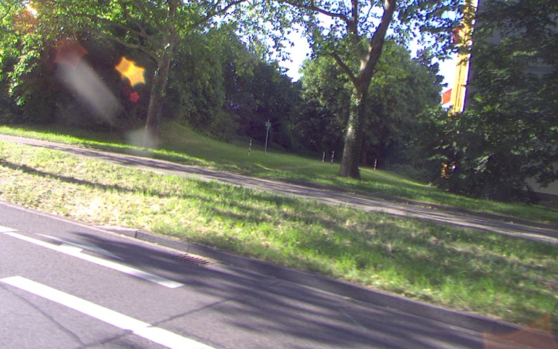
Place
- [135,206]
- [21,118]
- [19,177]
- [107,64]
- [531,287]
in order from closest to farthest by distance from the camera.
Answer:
[531,287] → [135,206] → [19,177] → [21,118] → [107,64]

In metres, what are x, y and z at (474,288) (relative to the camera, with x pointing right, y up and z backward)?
(2.43, -1.38, -7.03)

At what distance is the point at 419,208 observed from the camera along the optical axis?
1464 centimetres

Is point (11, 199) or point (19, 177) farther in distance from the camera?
point (19, 177)

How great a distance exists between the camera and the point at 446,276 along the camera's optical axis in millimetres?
7279

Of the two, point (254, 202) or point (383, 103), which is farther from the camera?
point (383, 103)

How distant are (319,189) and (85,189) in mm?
7731

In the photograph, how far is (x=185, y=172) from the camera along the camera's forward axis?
15.3 m

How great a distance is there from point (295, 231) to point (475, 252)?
287 centimetres

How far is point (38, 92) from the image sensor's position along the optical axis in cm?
2618

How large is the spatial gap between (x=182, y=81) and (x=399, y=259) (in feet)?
89.7

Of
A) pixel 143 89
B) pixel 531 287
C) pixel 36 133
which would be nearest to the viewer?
pixel 531 287

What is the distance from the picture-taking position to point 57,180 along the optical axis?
462 inches

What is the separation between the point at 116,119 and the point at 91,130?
234cm

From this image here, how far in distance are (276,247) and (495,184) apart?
12379mm

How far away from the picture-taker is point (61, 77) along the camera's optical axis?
2774 cm

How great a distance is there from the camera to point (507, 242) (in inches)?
395

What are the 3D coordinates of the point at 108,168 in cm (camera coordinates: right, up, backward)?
(-471, 14, -1374)

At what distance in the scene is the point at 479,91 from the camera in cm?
2334

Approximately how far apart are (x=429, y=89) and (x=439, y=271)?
152ft

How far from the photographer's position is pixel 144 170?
14.4 m

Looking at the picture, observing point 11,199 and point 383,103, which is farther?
point 383,103

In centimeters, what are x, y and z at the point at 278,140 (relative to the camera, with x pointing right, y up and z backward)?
(-22, 426, -6782)
